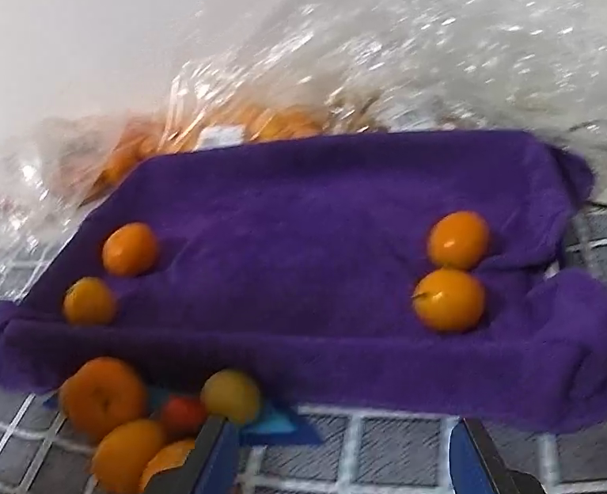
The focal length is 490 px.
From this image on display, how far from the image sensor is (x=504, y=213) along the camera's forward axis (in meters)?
0.299

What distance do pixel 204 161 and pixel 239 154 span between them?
32 millimetres

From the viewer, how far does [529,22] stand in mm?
349

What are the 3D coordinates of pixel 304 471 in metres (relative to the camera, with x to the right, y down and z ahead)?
(-0.001, 0.097, 0.197)

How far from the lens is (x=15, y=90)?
56.5 cm

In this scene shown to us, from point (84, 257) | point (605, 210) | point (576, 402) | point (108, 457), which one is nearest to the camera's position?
point (576, 402)

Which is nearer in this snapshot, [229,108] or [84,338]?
[84,338]

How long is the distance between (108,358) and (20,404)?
88 mm

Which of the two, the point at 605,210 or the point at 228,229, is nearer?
the point at 605,210

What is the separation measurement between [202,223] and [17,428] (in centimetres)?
20.2

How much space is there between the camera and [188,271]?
12.83 inches

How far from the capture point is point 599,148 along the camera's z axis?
0.338m

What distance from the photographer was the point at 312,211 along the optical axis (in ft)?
1.148

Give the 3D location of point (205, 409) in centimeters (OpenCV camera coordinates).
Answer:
(-4.7, 7.5, 21.8)

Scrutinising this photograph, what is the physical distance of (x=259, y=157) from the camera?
1.278 ft

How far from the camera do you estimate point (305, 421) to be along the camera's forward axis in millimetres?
218

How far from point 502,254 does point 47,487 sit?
0.282 metres

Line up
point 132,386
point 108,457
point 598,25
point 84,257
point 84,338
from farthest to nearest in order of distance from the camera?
1. point 598,25
2. point 84,257
3. point 84,338
4. point 132,386
5. point 108,457

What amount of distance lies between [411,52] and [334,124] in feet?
0.312

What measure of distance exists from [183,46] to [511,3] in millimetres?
319

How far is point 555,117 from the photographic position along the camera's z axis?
371mm

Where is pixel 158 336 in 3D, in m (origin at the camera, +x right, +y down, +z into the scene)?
(-0.072, 0.043, 0.233)

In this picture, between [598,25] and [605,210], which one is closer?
[605,210]
